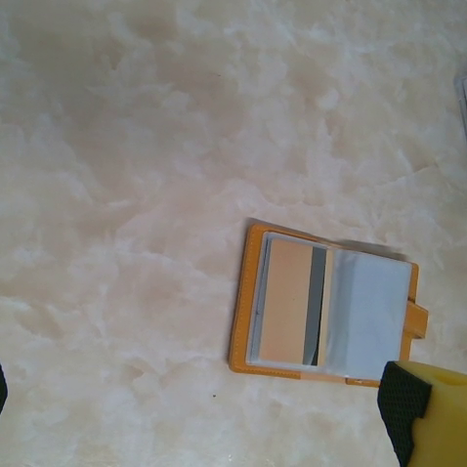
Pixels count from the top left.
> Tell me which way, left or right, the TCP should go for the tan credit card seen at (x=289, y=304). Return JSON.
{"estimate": "right"}
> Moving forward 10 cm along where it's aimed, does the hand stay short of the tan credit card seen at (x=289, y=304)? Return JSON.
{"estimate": true}
